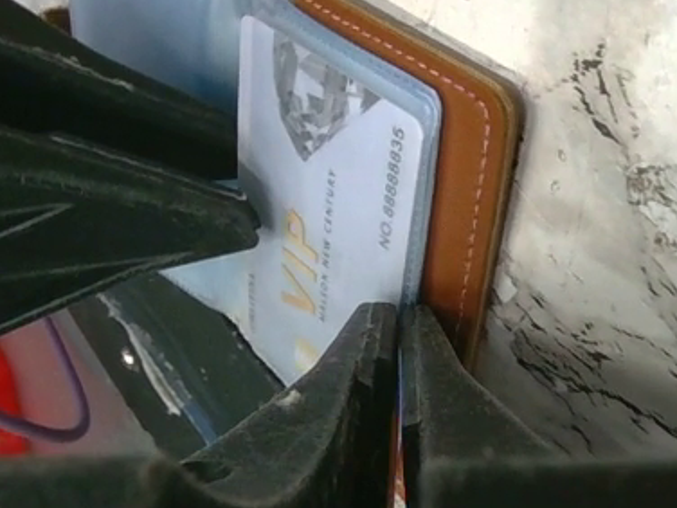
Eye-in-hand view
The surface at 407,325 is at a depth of 13 centimeters.
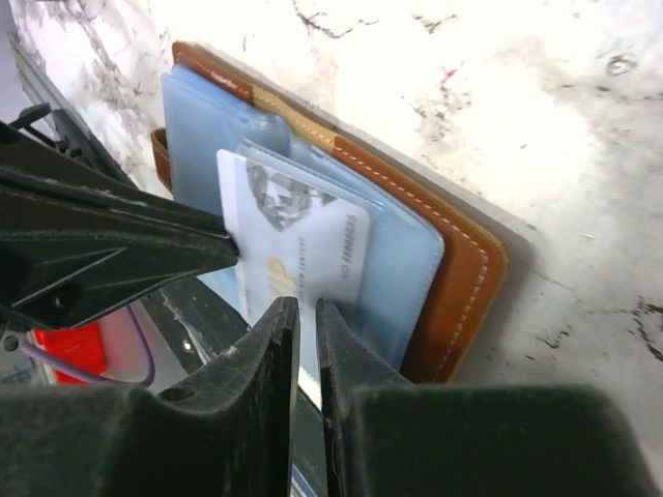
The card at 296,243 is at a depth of 14 centimeters.
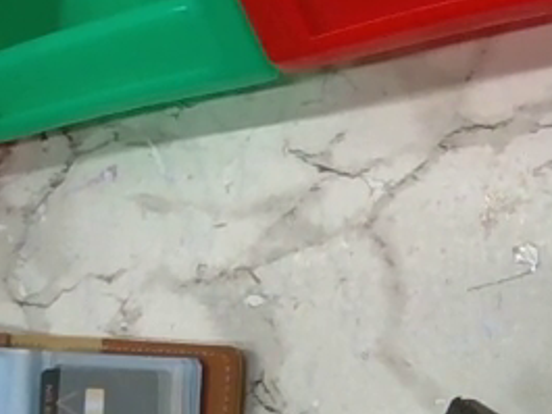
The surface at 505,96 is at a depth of 24 centimeters.
